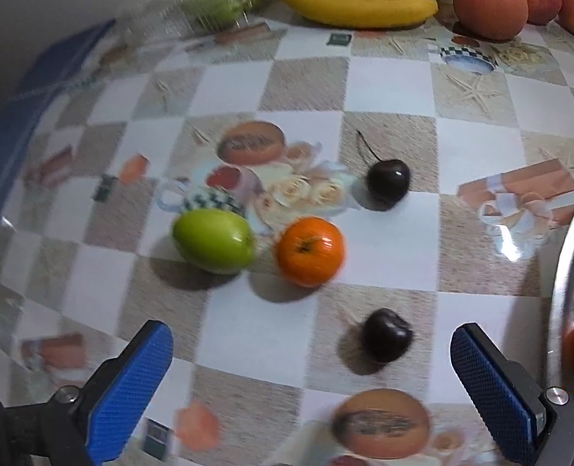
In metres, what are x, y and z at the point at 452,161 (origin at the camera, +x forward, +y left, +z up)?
(0.197, -0.108, 0.046)

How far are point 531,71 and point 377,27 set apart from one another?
150mm

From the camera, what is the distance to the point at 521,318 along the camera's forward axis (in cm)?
15.1

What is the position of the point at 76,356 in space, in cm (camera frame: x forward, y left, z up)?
(20.5, 16.0, -9.3)

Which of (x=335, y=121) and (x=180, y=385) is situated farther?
(x=335, y=121)

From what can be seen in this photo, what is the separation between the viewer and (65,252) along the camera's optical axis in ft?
0.804

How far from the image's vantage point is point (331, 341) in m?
0.175

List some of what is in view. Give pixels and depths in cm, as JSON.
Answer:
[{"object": "green fruit", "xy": [214, 240], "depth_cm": 17.9}, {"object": "dark cherry", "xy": [386, 342], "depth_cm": 15.0}, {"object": "small orange", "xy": [309, 251], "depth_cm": 16.7}, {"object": "tablecloth", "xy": [390, 86], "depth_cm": 22.9}]

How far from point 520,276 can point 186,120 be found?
10.78 inches

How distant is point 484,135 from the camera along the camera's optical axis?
198 millimetres

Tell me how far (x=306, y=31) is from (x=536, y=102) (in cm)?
21.8

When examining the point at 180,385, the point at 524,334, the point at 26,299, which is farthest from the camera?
the point at 26,299

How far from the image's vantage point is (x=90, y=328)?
0.211 meters

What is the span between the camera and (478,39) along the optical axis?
0.236 meters

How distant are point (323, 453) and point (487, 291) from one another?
5.03 inches

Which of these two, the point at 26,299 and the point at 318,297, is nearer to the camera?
the point at 318,297

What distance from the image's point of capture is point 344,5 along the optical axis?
249 millimetres

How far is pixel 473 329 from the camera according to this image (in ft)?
0.312
